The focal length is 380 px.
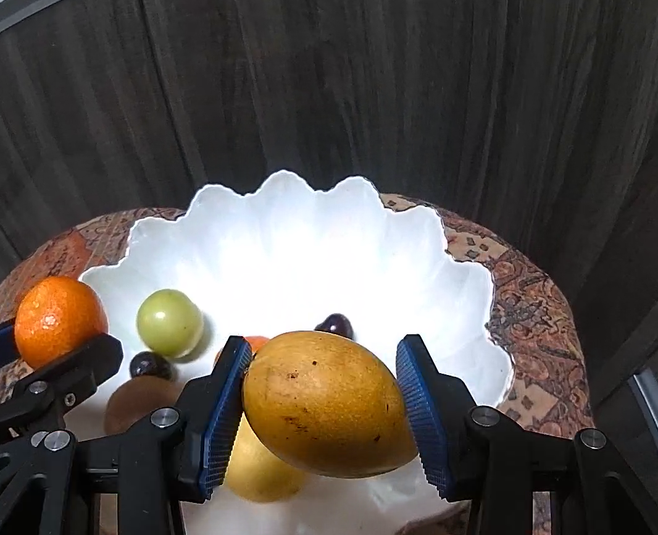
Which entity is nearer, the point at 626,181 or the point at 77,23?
the point at 626,181

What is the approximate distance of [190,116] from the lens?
0.43 m

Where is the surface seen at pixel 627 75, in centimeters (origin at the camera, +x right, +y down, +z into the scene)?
(25.7, -15.8, 21.8)

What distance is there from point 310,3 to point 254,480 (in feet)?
1.45

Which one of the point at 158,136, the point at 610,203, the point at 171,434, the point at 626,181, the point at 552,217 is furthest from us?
the point at 158,136

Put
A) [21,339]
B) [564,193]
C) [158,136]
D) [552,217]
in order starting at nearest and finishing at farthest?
[21,339], [564,193], [552,217], [158,136]

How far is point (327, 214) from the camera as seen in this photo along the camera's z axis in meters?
0.29

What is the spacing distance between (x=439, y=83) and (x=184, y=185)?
1.249 ft

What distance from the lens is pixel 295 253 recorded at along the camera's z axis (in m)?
0.30

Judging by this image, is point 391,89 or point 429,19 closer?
point 429,19

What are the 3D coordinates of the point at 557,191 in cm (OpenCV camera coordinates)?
(26.4, -8.3, 37.5)

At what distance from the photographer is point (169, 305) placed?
0.786 ft

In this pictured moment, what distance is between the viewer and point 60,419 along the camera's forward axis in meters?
0.09

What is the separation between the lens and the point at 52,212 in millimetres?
494

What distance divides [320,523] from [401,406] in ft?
0.42

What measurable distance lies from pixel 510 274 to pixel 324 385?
0.848ft

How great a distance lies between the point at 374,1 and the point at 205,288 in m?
0.36

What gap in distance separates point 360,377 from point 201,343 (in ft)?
0.68

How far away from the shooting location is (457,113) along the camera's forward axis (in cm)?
48.2

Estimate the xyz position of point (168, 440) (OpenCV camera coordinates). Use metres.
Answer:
(-0.033, 0.037, 0.069)

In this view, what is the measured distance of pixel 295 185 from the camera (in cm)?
29.8

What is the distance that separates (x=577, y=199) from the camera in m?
0.34

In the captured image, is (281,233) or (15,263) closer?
(281,233)
